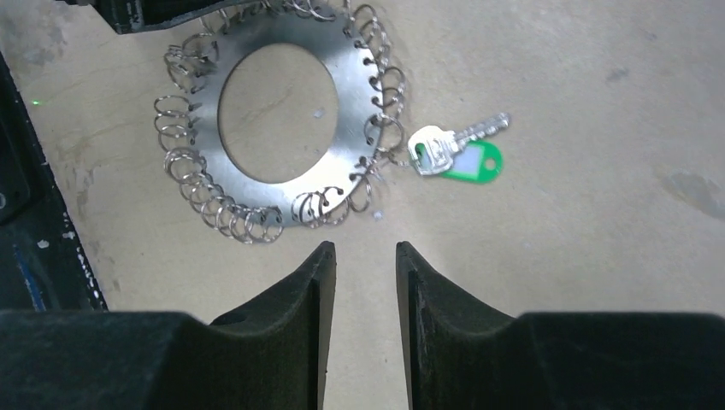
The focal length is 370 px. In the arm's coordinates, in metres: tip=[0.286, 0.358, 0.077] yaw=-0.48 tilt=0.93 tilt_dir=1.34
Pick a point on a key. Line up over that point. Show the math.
Key: at (436, 144)
Spot straight below the gripper: (402, 237)
Error right in the picture ≈ 0.019 m
Error up in the picture ≈ 0.050 m
Picture right, in the arm's axes = (cos(yaw), sin(yaw)) = (cos(-0.48), sin(-0.48)) = (0.887, -0.462)
Picture up, in the arm's axes = (-sin(yaw), cos(yaw)) = (0.462, 0.887)
Move = error right * picture right + error up * picture up = 0.019 * (0.887, -0.462) + 0.050 * (0.462, 0.887) = (0.040, 0.036) m
Goal = tip + move = (0.286, 0.358) + (0.040, 0.036) = (0.326, 0.394) m
Length of the move = sqrt(0.040^2 + 0.036^2) = 0.054 m
Lined up already (within 0.02 m)? 0.054 >= 0.02, so no
